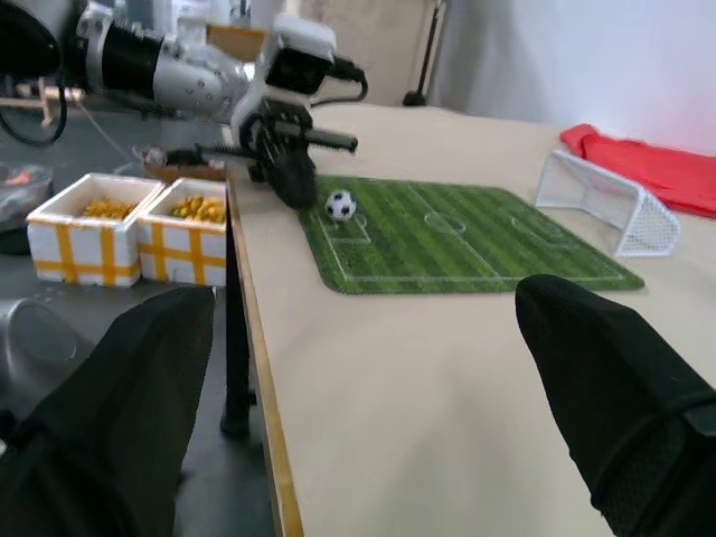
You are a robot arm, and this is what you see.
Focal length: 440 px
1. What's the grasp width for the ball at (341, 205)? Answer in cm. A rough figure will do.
2
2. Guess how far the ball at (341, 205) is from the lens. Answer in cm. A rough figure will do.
32
